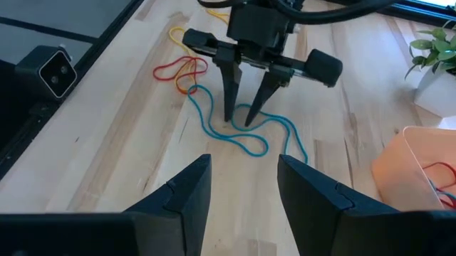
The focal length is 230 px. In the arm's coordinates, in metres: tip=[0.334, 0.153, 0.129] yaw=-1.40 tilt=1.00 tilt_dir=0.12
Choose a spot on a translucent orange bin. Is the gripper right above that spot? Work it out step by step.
Translucent orange bin: pixel (422, 146)
Where the gripper would land: (226, 232)
Offset right in the image ≈ 0.233 m
Offset up in the image ≈ 0.095 m
Image right, in the arm's axes = (cos(yaw), sin(yaw)) = (cos(-1.40), sin(-1.40)) = (0.170, -0.985)
Image up, in the arm's axes = (-sin(yaw), cos(yaw)) = (0.985, 0.170)
Move = offset right × image right + offset up × image up = 0.233 × (0.170, -0.985) + 0.095 × (0.985, 0.170) = (0.133, -0.213) m
Goal = tip + move = (0.334, 0.153) + (0.133, -0.213) = (0.467, -0.060) m
Length of the move = √(0.133² + (-0.213)²) = 0.251 m
Lined up (within 0.02 m)? 0.251 ≥ 0.02, so no
